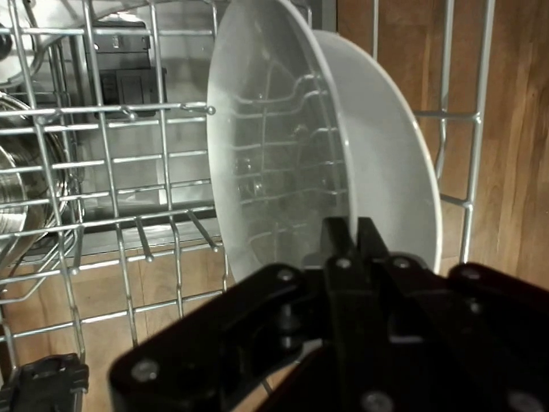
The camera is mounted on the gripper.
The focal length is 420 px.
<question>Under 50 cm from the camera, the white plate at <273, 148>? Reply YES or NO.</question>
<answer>YES</answer>
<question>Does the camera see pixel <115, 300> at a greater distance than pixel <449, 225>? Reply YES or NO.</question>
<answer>NO</answer>
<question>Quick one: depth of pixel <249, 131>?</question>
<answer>roughly 25.9 cm</answer>
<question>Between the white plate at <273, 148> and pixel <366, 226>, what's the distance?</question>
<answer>roughly 10.3 cm</answer>
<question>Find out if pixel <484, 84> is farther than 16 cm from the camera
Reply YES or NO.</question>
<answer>YES</answer>
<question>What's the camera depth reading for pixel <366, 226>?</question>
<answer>roughly 15.7 cm</answer>
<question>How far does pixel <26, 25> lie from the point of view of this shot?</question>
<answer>roughly 30.2 cm</answer>
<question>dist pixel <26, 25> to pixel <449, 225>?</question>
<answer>roughly 116.1 cm</answer>
